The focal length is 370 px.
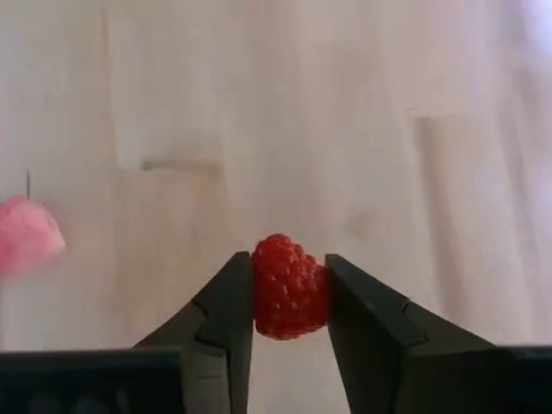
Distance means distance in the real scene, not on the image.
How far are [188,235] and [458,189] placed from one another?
0.116 m

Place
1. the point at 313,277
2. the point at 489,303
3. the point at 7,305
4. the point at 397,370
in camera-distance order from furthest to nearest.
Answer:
the point at 489,303
the point at 7,305
the point at 313,277
the point at 397,370

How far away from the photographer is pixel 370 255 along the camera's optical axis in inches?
6.16

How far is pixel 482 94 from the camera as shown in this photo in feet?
0.563

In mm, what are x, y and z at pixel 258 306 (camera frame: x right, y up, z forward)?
(-4, -24, 91)

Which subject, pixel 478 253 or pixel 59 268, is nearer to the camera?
pixel 59 268

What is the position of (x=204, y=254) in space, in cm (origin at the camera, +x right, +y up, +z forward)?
(-2.8, -1.9, 14.7)

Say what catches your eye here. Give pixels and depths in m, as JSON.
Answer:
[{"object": "small red raspberry", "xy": [290, 285], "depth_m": 0.093}]

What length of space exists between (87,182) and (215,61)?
7.1 centimetres

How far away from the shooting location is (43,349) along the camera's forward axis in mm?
139

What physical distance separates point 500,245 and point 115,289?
161 mm

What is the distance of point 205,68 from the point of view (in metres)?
0.155

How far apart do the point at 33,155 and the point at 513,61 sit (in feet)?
0.694

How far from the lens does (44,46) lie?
0.479ft

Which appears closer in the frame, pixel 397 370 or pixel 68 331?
pixel 397 370

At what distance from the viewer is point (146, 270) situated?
143 millimetres

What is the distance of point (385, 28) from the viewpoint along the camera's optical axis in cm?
16.8

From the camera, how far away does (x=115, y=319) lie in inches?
5.51
